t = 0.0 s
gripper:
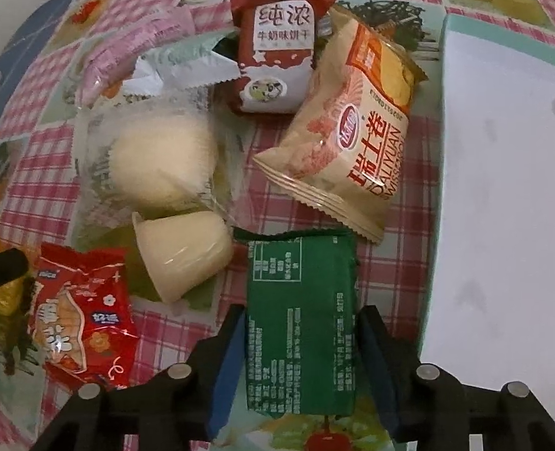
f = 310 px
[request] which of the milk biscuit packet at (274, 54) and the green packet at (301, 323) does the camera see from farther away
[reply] milk biscuit packet
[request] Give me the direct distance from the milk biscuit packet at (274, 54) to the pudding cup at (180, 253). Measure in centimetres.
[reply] 10.7
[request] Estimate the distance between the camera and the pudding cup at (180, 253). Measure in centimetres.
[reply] 12.3
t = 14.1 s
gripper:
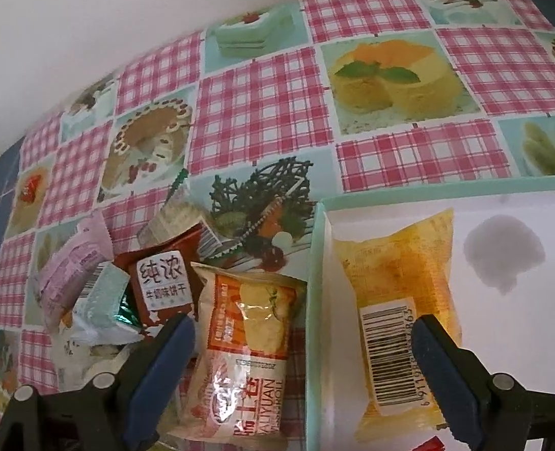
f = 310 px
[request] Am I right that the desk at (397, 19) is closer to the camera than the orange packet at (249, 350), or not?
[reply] No
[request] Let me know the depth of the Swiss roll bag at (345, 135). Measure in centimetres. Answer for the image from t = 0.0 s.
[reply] 11.2
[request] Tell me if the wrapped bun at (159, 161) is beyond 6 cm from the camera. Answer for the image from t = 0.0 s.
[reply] Yes
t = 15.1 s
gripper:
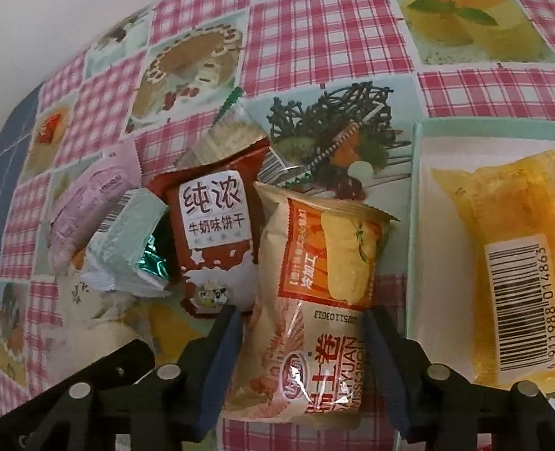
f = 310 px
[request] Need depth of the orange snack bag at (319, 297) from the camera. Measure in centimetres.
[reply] 11.2
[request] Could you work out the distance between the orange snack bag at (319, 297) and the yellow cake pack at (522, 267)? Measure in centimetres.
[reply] 7.4
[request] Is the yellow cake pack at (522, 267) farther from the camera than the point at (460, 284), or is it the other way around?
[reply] point at (460, 284)
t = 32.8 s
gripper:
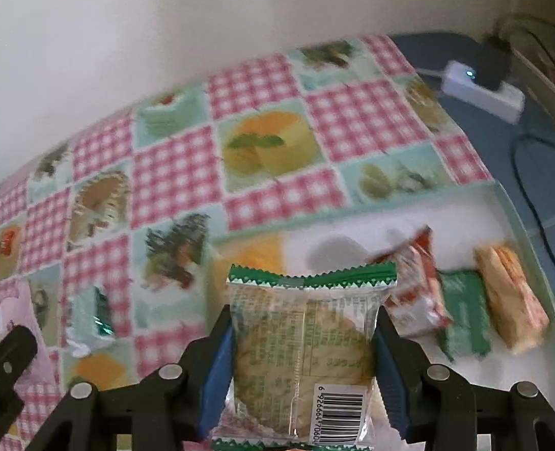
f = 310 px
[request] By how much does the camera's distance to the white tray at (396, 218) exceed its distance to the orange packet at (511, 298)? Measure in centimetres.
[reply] 9.5
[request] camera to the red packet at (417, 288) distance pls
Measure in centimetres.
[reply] 21.2
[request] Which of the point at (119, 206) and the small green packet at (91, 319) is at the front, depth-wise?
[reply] small green packet at (91, 319)
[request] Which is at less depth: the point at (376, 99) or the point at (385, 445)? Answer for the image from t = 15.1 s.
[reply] point at (385, 445)
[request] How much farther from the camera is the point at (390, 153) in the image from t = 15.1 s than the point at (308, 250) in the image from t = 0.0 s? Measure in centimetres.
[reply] 4.1
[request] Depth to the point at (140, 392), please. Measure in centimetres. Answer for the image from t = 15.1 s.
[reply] 6.6
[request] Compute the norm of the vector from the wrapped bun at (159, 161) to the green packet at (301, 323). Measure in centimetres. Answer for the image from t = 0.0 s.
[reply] 9.2
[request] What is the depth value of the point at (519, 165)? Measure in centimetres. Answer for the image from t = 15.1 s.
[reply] 9.4
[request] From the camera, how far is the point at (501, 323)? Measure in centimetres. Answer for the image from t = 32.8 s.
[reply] 19.6
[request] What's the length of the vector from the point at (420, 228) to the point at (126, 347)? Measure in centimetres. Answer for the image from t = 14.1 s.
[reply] 18.6
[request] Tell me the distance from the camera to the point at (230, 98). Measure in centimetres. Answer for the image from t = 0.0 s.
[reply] 15.1
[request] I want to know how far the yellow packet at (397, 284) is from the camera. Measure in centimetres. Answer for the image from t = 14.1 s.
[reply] 12.6
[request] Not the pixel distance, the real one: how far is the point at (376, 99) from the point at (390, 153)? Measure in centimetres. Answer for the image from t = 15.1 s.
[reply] 3.9
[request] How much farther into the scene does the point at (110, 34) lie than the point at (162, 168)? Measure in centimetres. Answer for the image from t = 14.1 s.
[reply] 7.8
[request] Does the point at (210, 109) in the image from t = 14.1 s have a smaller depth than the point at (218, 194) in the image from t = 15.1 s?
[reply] No
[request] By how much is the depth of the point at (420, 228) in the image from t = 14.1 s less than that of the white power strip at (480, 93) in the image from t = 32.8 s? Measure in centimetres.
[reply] 18.1
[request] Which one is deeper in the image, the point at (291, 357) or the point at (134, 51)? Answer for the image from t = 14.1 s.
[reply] point at (134, 51)
